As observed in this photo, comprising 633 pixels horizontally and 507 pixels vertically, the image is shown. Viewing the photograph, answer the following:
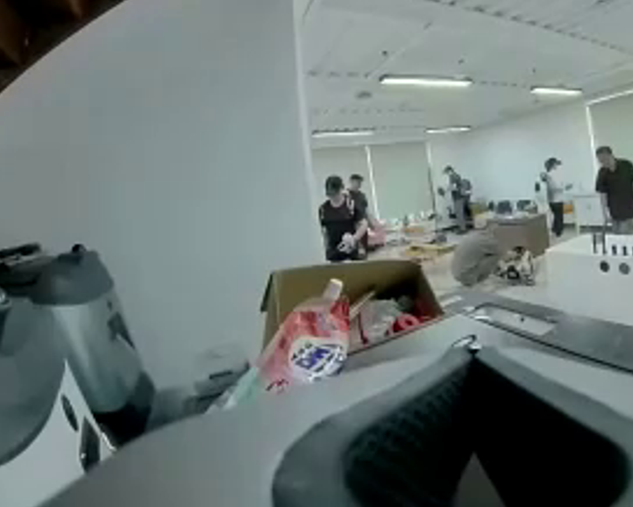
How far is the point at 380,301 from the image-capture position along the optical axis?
4.239ft

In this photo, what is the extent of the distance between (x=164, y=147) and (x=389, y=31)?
245.3cm

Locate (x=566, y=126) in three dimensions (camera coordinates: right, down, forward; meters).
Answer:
(3.392, -1.722, 3.782)

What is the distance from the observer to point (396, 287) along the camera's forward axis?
1.344m

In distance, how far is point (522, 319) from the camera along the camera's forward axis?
1.291 metres

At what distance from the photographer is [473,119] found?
15.347 feet

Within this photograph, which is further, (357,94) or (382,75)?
(357,94)

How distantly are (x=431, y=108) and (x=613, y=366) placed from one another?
5092mm

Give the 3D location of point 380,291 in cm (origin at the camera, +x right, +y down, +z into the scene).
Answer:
(22.9, 14.6, 132.2)

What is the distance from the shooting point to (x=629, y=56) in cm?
272.1

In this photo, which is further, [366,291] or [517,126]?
[517,126]

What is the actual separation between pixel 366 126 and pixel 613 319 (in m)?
4.199

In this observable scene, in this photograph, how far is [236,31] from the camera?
146.0cm

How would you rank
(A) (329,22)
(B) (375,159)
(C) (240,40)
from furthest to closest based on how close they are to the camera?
(B) (375,159) > (A) (329,22) > (C) (240,40)

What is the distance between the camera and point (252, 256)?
1667 mm

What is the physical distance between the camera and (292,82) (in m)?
1.592

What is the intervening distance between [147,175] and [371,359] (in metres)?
1.225

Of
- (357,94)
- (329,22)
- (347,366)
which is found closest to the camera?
(347,366)

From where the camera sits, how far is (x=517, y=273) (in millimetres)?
3986

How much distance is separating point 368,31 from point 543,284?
3.415m

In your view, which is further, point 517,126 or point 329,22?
point 517,126

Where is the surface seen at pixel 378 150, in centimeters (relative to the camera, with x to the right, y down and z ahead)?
(91.4, -163.1, 540.5)

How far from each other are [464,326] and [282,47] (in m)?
1.487
